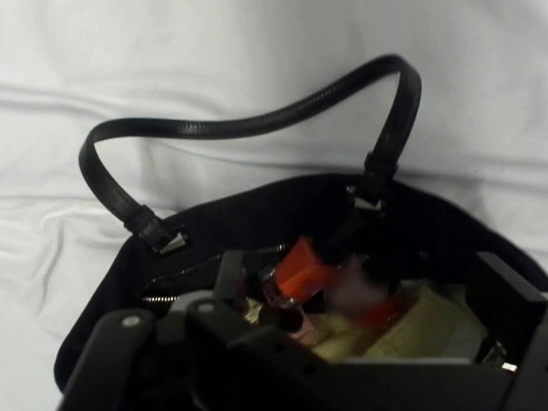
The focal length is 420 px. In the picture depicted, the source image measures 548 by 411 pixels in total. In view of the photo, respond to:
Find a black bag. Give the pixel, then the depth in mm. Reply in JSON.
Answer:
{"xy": [265, 208], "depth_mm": 251}

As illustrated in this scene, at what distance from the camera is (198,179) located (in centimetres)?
34.5

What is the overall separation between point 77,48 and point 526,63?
341mm

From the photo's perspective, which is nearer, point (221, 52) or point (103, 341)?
point (103, 341)

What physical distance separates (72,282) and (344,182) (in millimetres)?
269

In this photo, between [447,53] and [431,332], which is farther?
[447,53]

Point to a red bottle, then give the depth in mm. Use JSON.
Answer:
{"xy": [303, 277], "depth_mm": 247}

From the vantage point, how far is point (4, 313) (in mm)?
392

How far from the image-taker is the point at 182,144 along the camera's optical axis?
0.34 m

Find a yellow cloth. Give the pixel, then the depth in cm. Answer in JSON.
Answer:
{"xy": [419, 331], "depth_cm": 26.7}

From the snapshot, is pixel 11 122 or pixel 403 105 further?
pixel 11 122

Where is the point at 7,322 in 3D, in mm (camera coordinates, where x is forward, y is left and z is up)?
(394, 249, -110)

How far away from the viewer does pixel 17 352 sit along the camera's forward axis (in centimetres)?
40.0

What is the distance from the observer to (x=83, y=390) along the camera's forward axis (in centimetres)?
8.5

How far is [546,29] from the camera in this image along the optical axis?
29.3 centimetres

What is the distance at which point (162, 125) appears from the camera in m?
0.33

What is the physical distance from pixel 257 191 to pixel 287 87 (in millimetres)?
112

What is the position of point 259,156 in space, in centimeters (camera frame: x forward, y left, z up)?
(33.4, 1.2, 3.9)

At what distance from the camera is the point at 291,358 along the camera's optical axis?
8.8 cm

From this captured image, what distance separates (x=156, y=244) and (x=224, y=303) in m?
0.13
